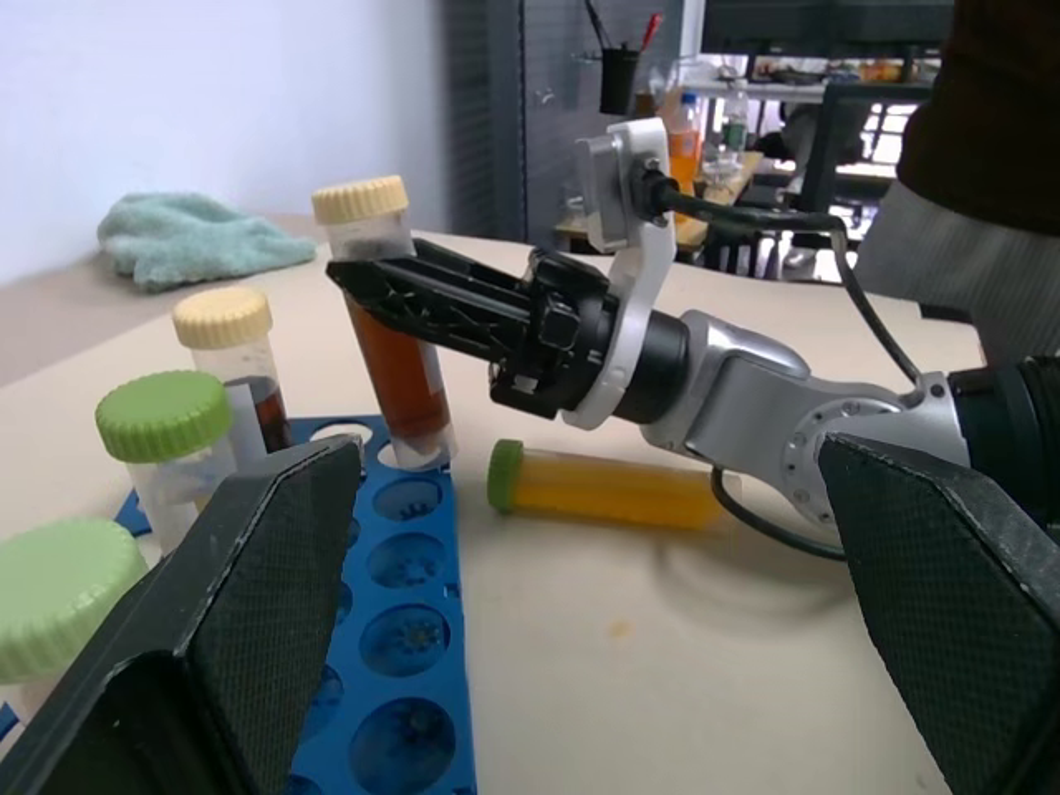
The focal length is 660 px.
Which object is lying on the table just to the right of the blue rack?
A tube of yellow-orange liquid with a green cap is lying to the right of the blue rack.
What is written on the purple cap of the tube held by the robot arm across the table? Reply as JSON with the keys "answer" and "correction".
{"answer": null, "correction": "The cap of the tube held by that arm is pale yellow, not purple, and no writing can be seen on it."}
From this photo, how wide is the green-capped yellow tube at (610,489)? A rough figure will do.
30 millimetres
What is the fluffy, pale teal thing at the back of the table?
It looks like a crumpled cloth or towel.
